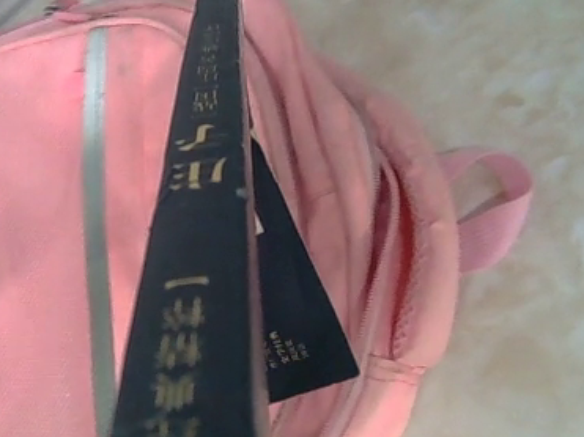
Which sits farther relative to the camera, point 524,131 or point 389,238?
point 524,131

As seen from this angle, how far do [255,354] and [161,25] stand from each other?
0.272m

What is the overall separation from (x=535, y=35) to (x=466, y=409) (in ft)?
0.653

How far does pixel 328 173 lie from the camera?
27.6 cm

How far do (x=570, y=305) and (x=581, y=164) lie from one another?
70 millimetres

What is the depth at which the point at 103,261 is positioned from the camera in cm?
26.8

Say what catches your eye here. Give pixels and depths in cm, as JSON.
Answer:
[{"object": "dark blue book", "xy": [206, 217], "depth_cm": 7.4}]

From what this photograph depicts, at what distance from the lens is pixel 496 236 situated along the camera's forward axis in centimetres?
31.0

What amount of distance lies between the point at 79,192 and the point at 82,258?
0.113 ft

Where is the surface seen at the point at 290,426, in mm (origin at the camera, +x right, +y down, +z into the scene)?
(-1, 96, 283)

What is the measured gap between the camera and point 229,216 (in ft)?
0.243

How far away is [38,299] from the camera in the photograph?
0.269 m

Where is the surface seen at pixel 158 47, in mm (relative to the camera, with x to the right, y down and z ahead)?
(-65, -83, 297)

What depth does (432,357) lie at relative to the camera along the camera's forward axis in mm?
269

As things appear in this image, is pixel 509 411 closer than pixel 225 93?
No

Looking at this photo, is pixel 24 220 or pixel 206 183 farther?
pixel 24 220

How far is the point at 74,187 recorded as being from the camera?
28.7 cm

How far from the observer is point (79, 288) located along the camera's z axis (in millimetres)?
266
